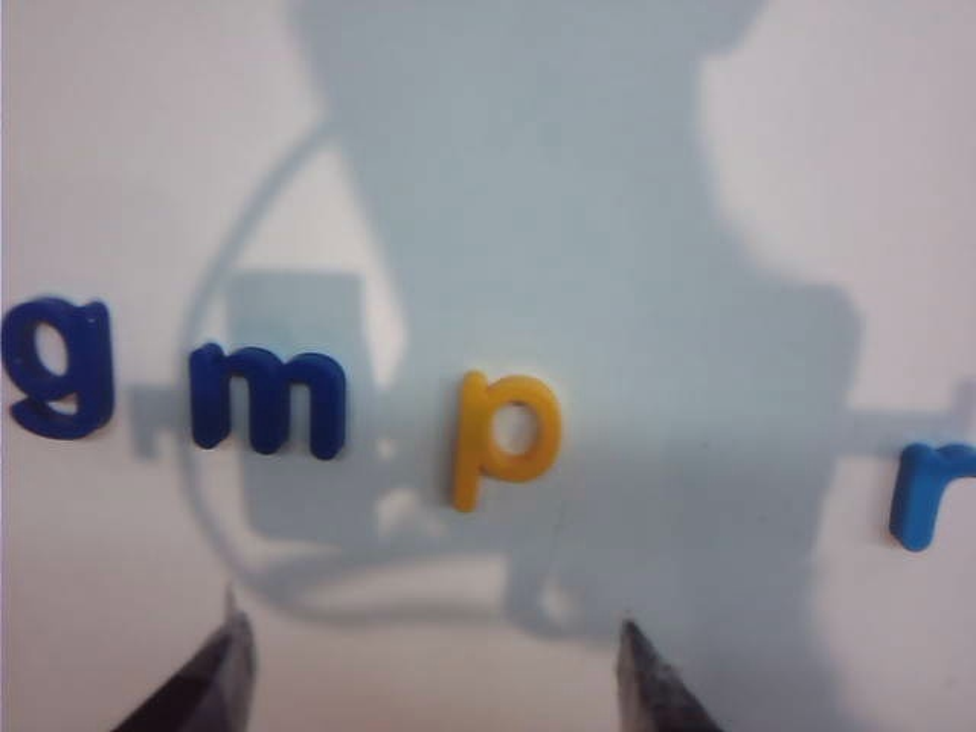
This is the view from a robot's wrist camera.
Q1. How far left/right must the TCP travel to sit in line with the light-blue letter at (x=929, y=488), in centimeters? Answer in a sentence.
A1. To line the gripper up with the light-blue letter at (x=929, y=488), it needs to move 9.9 cm to the right.

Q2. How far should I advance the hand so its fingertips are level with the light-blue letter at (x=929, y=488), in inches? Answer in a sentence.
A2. Along where the gripper points, the separation between its tips and the light-blue letter at (x=929, y=488) is 2.0 in.

